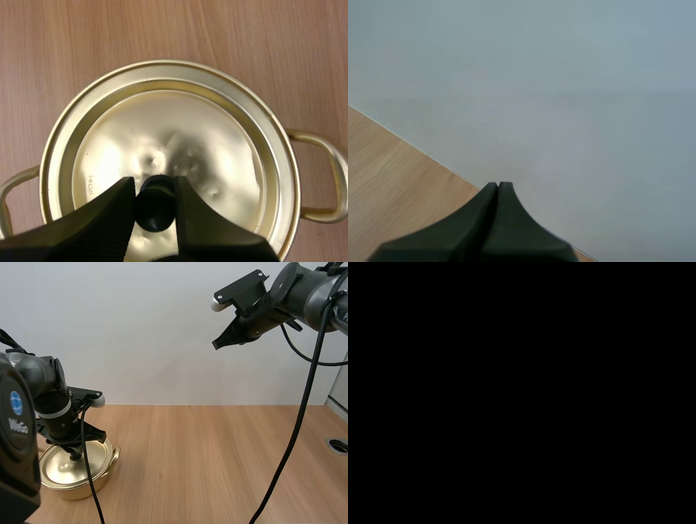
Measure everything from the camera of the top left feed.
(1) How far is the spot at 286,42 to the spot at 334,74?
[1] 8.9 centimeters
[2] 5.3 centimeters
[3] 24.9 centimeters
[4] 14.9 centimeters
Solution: 2
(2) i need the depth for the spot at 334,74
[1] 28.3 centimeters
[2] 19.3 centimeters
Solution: 2
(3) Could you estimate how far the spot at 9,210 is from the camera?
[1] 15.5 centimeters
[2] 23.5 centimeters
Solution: 2
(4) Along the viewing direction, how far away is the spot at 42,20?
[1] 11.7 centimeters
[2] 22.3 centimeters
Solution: 2
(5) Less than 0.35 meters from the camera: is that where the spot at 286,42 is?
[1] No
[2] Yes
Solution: 2
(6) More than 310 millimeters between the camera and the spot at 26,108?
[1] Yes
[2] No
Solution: 2
